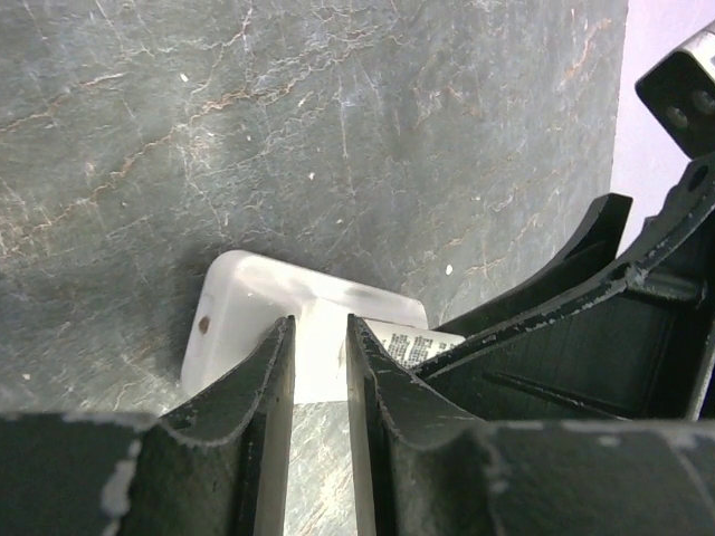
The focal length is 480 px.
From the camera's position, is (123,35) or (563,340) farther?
(563,340)

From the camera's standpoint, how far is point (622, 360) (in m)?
0.142

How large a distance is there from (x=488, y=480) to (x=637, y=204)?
28.48 inches

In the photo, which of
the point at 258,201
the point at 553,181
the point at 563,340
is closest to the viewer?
the point at 563,340

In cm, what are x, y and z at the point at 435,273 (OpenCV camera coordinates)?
(4.4, 0.3, 28.3)

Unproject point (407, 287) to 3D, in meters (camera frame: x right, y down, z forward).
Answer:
(0.026, 0.010, 0.260)

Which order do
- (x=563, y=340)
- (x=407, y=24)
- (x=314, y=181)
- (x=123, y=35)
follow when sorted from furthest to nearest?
(x=407, y=24), (x=314, y=181), (x=563, y=340), (x=123, y=35)

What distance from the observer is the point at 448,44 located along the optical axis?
260 millimetres

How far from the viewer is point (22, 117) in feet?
0.348

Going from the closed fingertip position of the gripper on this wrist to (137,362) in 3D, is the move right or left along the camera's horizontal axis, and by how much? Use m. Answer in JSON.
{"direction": "left", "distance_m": 0.053}

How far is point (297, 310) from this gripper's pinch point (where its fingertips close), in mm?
11

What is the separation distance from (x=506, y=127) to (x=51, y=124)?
297 mm

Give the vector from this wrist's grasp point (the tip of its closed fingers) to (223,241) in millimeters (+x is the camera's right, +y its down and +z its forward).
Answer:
(-33, -28, 9)

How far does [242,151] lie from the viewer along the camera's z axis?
0.159 metres

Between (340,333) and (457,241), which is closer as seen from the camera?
(340,333)

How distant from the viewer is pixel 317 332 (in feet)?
0.532

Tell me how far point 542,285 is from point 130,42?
0.175 m

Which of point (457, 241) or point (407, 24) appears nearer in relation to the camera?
point (407, 24)

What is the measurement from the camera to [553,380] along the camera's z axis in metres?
0.145

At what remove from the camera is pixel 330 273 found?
20.5 cm

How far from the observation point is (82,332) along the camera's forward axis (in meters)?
0.123

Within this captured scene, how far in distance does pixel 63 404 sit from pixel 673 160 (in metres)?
0.717

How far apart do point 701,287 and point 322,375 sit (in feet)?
0.376

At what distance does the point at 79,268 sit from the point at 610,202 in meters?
0.203

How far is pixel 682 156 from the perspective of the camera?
0.621 m

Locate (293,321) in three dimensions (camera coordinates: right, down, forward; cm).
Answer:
(-2.0, 1.6, 14.9)

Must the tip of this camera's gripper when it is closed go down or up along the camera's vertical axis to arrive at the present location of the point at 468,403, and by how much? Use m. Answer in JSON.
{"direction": "down", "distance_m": 0.022}
